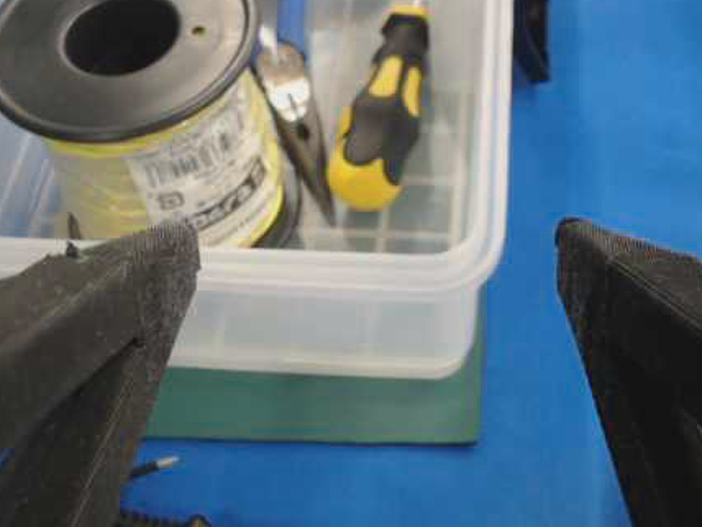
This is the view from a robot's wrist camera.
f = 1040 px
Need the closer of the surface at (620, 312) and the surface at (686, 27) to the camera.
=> the surface at (620, 312)
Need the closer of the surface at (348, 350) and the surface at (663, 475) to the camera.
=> the surface at (663, 475)
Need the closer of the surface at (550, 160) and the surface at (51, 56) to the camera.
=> the surface at (51, 56)
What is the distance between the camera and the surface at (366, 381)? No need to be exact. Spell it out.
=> thirteen inches
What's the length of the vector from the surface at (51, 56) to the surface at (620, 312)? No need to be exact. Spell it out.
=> nine inches
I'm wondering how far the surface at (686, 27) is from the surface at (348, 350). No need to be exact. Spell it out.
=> eight inches
